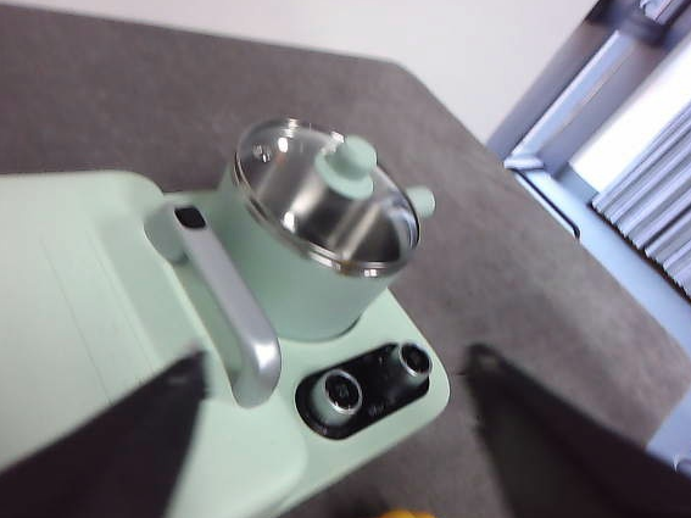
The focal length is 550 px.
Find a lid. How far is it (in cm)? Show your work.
Pixel: (313, 184)
Edge pixels: (246, 134), (410, 253)
Size in the image = √((410 − 246)² + (253 − 134)²) = 203 px
Physical size ≈ 15.1 cm
Depth = focal length × physical size / size in the image = 550 × 15.1 / 203 = 40.9 cm
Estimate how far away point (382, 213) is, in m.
0.416
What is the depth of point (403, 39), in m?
1.133
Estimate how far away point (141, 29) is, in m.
0.739
